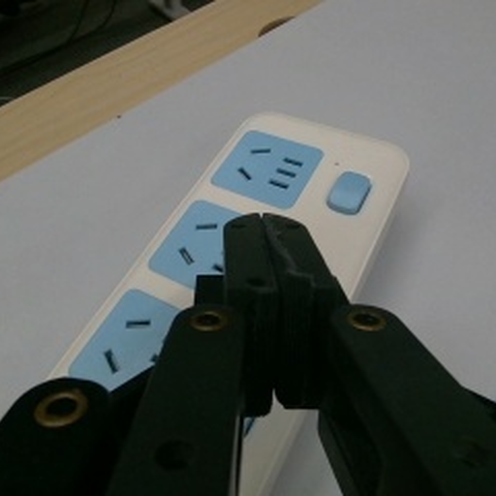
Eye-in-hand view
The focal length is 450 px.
The blue switch is approximately 1.2 cm in width.
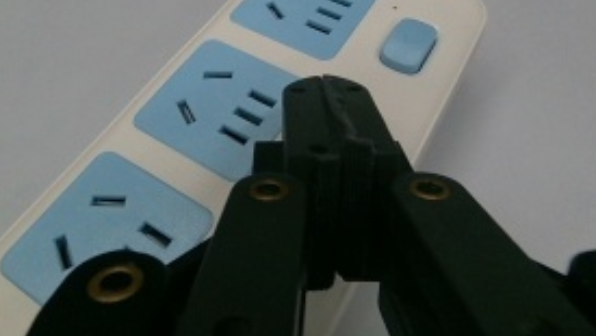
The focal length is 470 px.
The small blue switch is approximately 1.2 cm in width.
